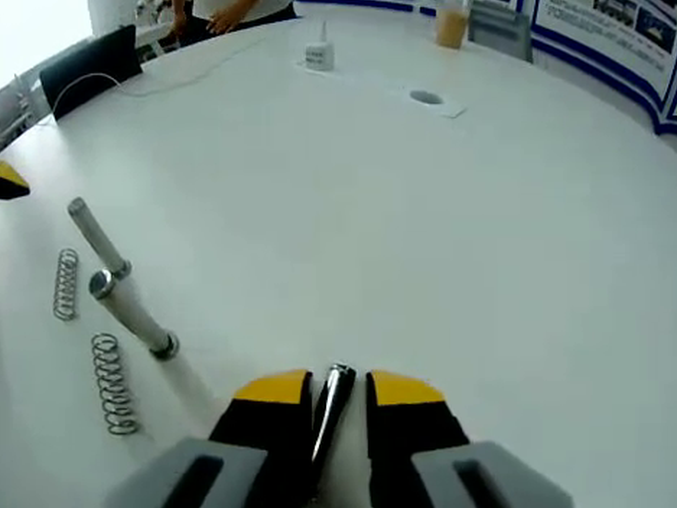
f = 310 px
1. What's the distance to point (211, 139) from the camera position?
25.5 centimetres
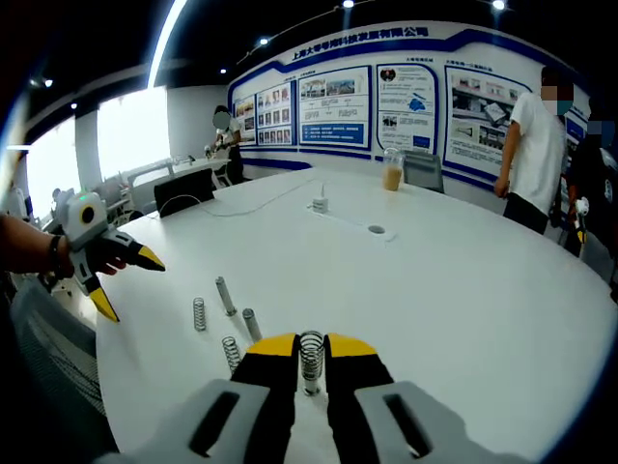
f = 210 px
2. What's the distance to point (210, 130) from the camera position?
380.4 centimetres
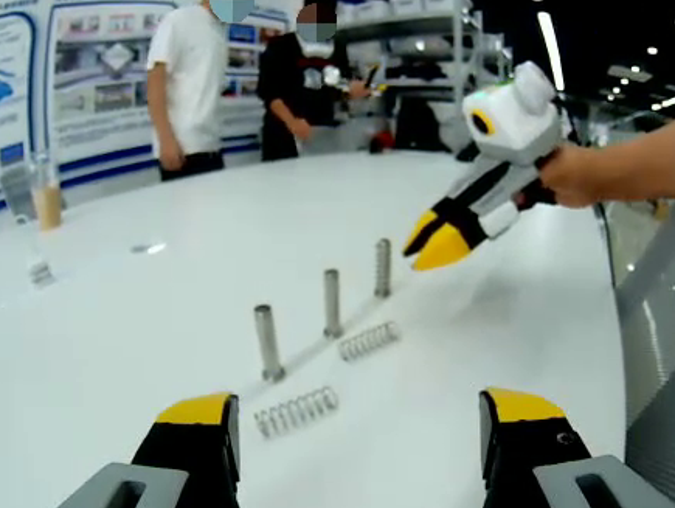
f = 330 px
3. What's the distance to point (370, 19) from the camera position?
215.4 centimetres
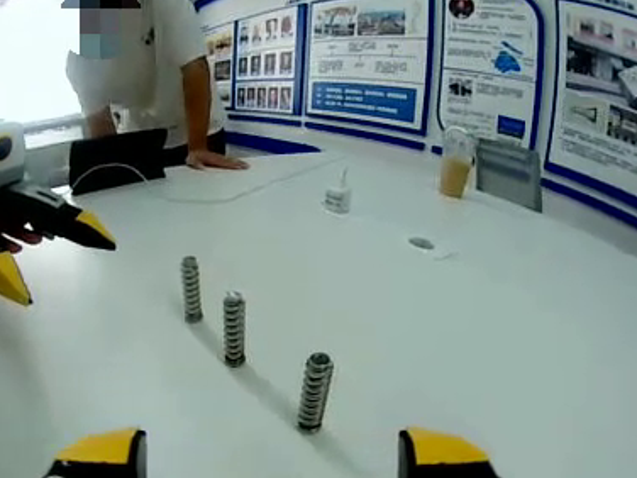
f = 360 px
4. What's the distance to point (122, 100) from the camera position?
87.7 centimetres
